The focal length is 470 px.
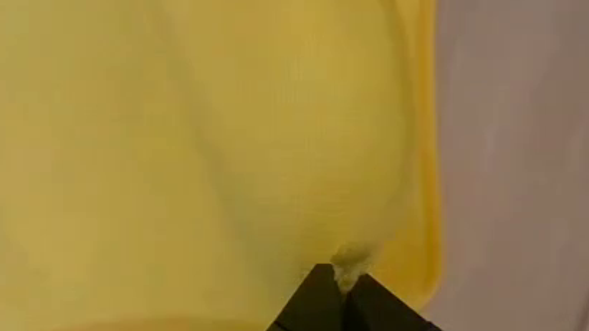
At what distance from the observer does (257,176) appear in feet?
0.486

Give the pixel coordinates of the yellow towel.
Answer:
[344, 270]

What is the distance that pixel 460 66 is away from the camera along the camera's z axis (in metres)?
0.167

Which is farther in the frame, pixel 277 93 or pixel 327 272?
pixel 277 93

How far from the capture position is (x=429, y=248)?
159mm

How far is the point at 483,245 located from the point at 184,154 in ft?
0.352

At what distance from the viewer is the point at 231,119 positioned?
0.150 metres

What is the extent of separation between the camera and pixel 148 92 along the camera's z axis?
0.503 feet

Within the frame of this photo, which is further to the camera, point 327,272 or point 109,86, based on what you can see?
point 109,86

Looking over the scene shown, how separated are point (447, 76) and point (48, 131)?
13.8 centimetres

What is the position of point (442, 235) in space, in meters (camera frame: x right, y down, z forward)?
(0.052, 0.025, 0.161)

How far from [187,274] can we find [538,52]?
14.5cm

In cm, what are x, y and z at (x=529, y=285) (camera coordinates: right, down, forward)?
(8.2, 4.2, 15.7)

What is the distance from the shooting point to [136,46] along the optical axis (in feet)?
0.503

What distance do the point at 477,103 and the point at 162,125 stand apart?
4.28 inches

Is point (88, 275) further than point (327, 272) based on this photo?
Yes

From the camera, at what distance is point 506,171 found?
16.2 centimetres

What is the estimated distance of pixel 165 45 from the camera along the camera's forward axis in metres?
0.152
